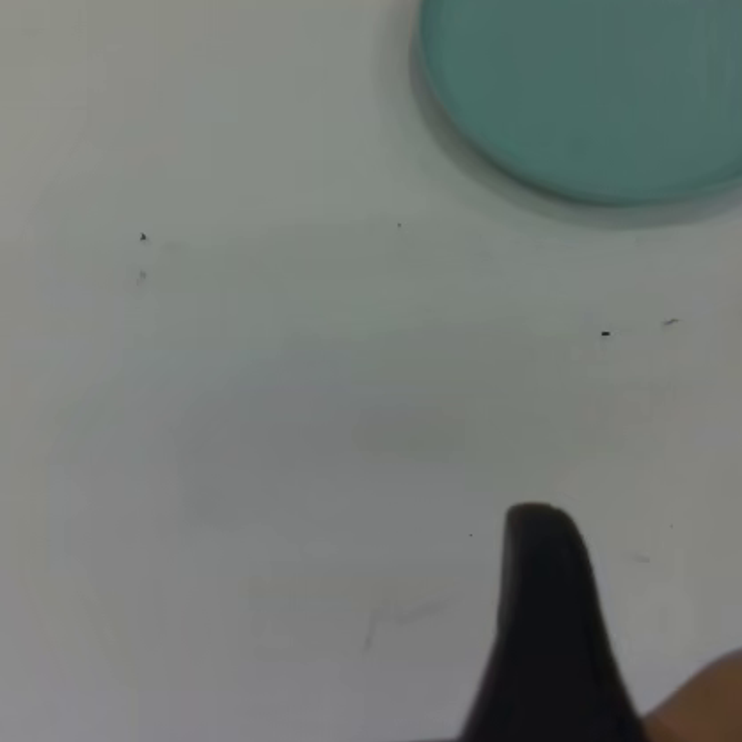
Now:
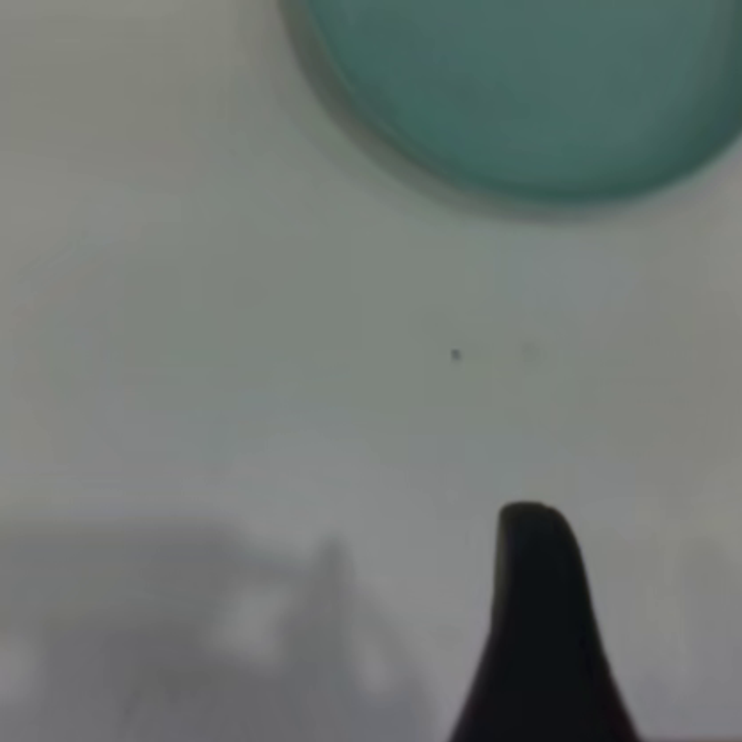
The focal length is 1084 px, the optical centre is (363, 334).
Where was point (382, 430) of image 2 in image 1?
[556, 398]
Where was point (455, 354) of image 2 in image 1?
[608, 330]
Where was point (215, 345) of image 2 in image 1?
[405, 351]
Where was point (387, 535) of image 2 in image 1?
[577, 482]
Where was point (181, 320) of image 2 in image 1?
[375, 336]
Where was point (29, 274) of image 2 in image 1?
[253, 319]
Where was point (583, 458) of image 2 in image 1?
out of view
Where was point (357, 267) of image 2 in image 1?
[511, 276]
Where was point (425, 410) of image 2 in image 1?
[591, 378]
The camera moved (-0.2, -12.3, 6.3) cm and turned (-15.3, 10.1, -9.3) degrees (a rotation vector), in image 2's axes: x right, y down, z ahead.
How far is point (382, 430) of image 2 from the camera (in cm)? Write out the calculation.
Same point in image 1: (556, 398)
Lens distortion: small
Without the rotation = (556, 398) rotated by (15.3, -10.1, 9.3) degrees = (375, 122)
Disparity in y = 122 - 430 = -308 px
Pixels from centre = 122 - 334 = -212 px
Depth = (focal length * move down - pixels from centre * move ahead) / disparity = (1084 * (-12.3) - (-212) * 6.3) / (-308) = (-13333.2 - (-1335.6)) / (-308) = -11997.6 / (-308) = 39.0 cm
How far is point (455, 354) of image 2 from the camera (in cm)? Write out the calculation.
Same point in image 1: (608, 330)
Lens distortion: small
Without the rotation = (608, 330) rotated by (15.3, -10.1, 9.3) degrees = (439, 63)
Disparity in y = 63 - 354 = -291 px
Pixels from centre = 63 - 334 = -271 px
Depth = (focal length * move down - pixels from centre * move ahead) / disparity = (1084 * (-12.3) - (-271) * 6.3) / (-291) = (-13333.2 - (-1707.3)) / (-291) = -11625.9 / (-291) = 40.0 cm
